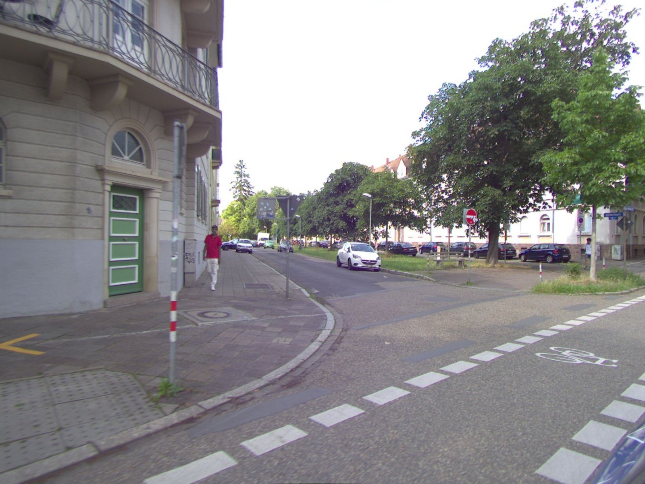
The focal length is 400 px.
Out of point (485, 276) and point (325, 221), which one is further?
point (325, 221)

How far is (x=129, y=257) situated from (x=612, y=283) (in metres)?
14.3

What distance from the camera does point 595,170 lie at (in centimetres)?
1422

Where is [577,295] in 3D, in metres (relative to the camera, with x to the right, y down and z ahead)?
(7.23, 1.47, 11.44)

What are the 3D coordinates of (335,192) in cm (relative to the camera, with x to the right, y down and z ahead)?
(134, -487, 4133)

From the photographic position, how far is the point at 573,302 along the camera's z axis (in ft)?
33.1

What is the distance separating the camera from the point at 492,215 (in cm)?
2056

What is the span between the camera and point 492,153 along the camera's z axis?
826 inches

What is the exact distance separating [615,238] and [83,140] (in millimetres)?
33634

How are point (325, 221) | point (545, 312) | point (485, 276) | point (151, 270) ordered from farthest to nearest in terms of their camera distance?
point (325, 221) > point (485, 276) > point (151, 270) > point (545, 312)

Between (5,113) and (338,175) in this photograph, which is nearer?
(5,113)

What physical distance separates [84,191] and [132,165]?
1348 millimetres

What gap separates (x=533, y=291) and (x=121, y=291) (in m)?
11.7

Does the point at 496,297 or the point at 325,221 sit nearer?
the point at 496,297

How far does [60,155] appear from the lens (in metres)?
7.22

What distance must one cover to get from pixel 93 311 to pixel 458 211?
62.2ft

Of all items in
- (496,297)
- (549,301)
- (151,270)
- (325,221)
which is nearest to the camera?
(151,270)

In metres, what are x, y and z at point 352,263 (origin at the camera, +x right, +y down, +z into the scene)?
(1.57, 1.11, 21.12)

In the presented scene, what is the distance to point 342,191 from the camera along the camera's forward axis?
133ft

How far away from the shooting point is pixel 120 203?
1066 centimetres

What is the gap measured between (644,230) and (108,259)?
41.4 m

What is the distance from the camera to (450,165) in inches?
911

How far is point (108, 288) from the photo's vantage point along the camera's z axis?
27.5ft
